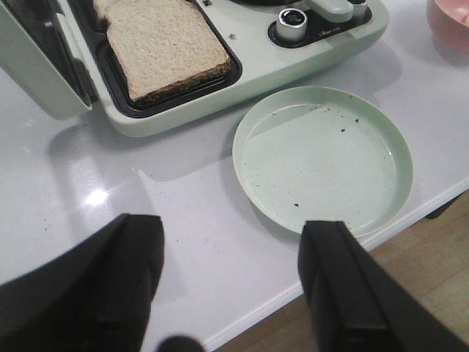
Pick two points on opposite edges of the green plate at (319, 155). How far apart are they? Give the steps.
True size ≈ 18.4 cm
Edge pixels: (233, 155), (411, 166)
Size in the image = √((411 − 233)² + (166 − 155)²) = 178 px
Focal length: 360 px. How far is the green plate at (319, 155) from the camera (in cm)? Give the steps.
Depth = focal length × true size ÷ size in the image = 360 × 18.4 ÷ 178 = 37.2 cm
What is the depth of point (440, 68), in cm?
47.0
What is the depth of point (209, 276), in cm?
33.1
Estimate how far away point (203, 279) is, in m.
0.33
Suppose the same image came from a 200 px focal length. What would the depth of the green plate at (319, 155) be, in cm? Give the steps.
Depth = focal length × true size ÷ size in the image = 200 × 18.4 ÷ 178 = 20.7 cm
